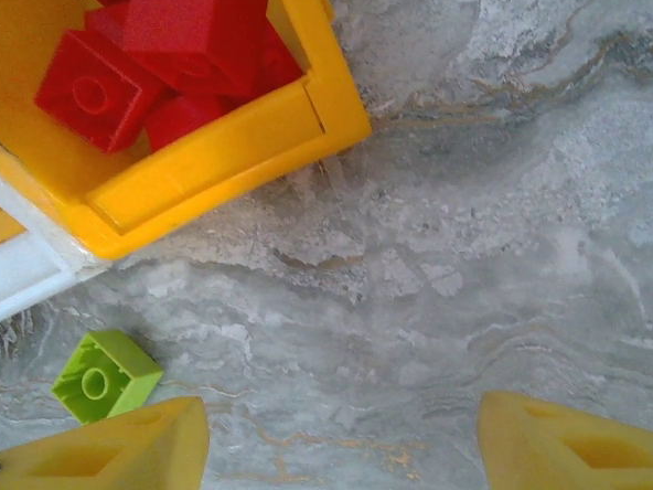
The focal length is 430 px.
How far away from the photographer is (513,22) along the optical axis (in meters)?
0.170

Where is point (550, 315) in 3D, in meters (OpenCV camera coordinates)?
(0.082, 0.026, 0.154)

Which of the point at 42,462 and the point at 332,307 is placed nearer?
the point at 42,462

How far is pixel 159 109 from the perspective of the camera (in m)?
0.171

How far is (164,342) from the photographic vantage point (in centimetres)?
19.8

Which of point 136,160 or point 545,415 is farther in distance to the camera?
point 136,160

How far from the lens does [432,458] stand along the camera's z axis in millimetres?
159

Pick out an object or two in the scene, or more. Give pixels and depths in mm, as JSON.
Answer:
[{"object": "green lego", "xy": [105, 375], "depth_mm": 179}]

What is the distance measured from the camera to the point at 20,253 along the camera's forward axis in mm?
173

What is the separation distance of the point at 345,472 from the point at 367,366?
4.3 cm

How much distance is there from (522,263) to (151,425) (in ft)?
0.443

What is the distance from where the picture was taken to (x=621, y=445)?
6.7 centimetres

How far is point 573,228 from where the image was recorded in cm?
15.5

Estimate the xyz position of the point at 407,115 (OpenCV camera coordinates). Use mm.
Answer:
(34, -53, 178)

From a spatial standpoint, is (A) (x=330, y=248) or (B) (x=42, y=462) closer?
(B) (x=42, y=462)

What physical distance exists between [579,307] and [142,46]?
0.564ft

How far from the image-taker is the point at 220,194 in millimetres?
163
